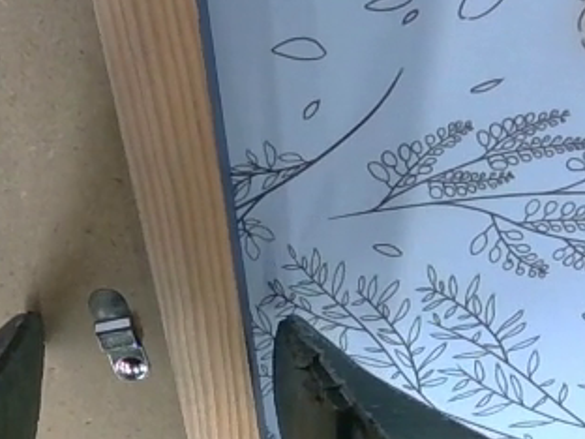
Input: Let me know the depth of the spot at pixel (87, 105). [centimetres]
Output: 12.9 centimetres.
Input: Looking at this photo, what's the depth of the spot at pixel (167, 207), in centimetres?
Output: 13.0 centimetres.
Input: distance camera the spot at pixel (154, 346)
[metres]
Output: 0.155 metres.
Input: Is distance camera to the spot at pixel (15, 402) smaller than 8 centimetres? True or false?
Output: False.
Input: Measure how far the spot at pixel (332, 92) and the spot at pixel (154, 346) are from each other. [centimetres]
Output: 6.5 centimetres.
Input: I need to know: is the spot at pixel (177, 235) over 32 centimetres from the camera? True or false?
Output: False.
